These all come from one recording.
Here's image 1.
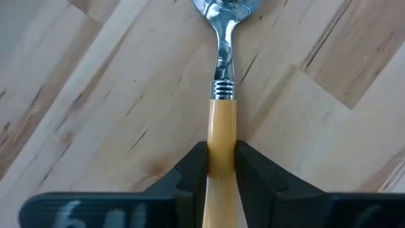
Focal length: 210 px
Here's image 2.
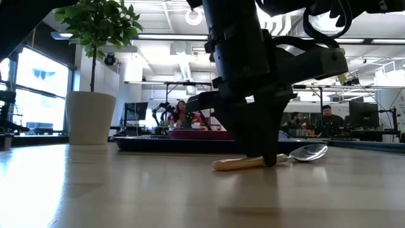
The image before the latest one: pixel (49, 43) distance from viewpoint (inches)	3.8
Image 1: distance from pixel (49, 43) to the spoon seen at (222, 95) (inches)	3.4
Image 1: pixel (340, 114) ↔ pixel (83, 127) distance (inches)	5.3
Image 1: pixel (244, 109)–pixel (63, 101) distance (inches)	3.6
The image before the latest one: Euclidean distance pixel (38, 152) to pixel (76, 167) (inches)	0.8
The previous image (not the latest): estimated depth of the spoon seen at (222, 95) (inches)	3.9
